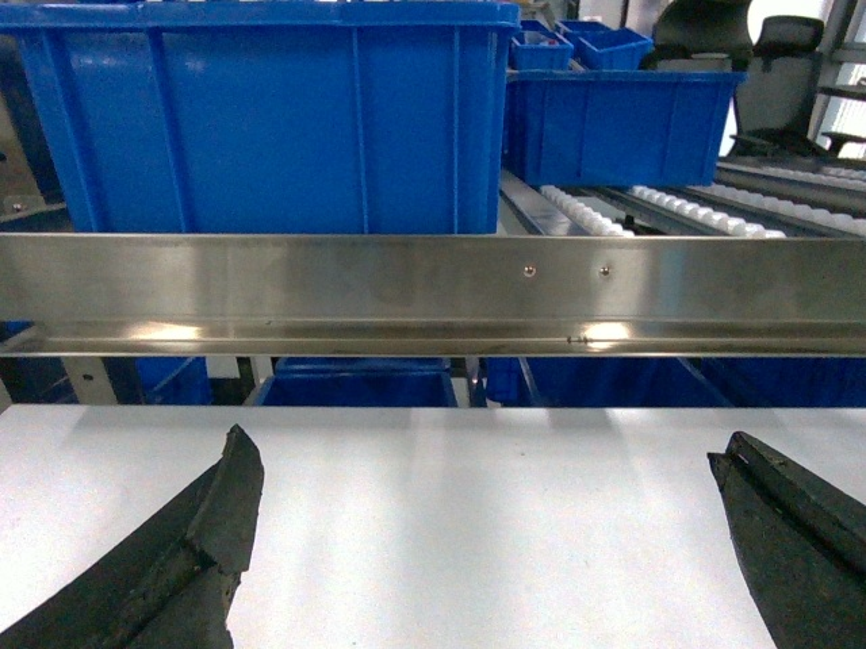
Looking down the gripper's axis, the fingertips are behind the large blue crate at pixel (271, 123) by 12.8 in.
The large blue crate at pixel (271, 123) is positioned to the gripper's left.
